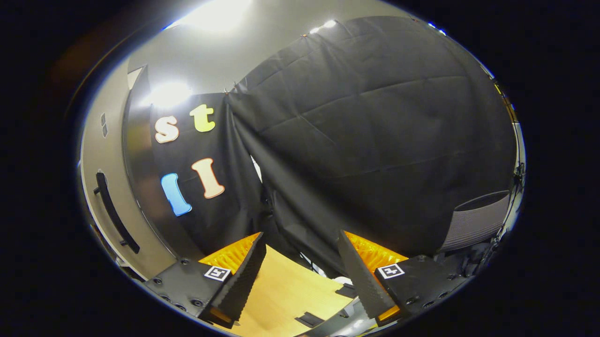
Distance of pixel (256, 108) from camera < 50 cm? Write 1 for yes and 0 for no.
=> 0
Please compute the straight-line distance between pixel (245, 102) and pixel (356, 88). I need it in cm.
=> about 83.0 cm
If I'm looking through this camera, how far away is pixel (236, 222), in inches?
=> about 39.0 in
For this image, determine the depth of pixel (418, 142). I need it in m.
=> about 0.397 m
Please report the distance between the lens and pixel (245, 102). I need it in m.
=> about 0.970 m
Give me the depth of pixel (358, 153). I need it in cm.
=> about 56.9 cm
